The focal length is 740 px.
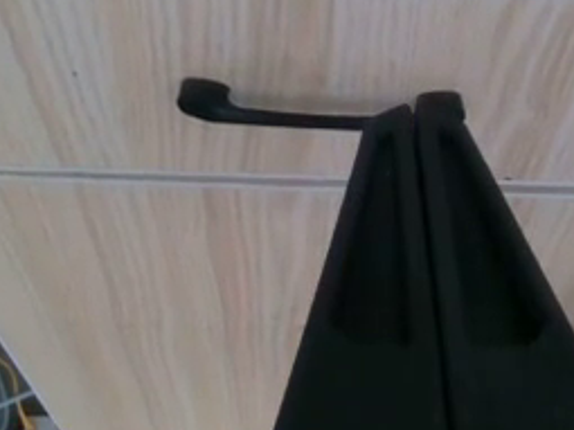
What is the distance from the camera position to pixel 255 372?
58.3 cm

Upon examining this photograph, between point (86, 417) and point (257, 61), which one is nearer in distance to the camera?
point (257, 61)

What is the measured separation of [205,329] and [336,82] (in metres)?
0.26

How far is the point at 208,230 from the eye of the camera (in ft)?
1.39

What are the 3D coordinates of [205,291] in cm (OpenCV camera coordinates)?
(-4.8, 4.8, 48.1)

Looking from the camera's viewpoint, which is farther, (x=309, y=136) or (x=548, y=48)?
(x=309, y=136)

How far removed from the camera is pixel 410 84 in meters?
0.32

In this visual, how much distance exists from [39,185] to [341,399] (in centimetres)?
34.9

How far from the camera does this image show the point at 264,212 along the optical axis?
1.334ft

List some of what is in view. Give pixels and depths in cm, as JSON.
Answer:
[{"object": "drawers", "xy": [316, 100], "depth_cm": 32.7}]

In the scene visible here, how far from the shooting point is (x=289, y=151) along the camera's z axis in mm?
364

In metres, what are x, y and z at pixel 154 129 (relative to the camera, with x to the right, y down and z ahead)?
(-0.060, -0.040, 0.352)

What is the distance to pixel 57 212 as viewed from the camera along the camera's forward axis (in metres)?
0.41

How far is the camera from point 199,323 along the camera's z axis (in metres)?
0.52

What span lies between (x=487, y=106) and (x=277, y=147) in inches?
4.02

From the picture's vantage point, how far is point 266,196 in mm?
394

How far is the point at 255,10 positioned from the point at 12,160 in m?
0.16

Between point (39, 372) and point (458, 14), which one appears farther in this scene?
point (39, 372)
